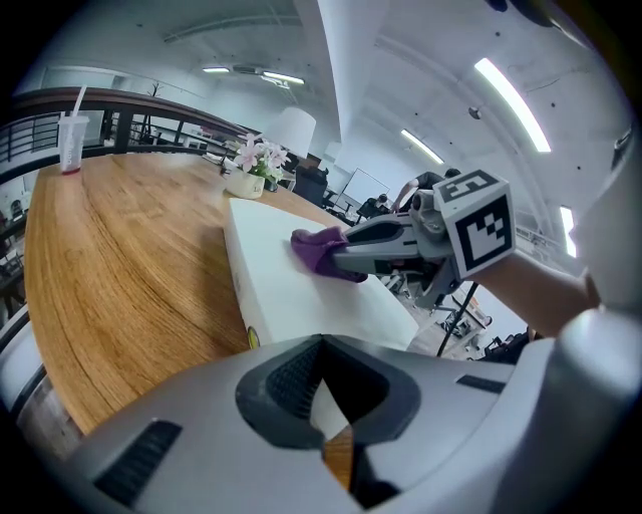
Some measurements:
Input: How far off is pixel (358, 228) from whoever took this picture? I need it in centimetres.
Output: Around 19.8 centimetres.
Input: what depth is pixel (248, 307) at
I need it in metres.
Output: 0.133 metres or so.
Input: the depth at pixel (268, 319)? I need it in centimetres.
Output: Roughly 11.1 centimetres.
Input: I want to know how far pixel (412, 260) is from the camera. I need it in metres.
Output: About 0.143 metres.
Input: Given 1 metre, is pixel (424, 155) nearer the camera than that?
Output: No
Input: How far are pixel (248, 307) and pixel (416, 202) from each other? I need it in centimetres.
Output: I get 21.2 centimetres.
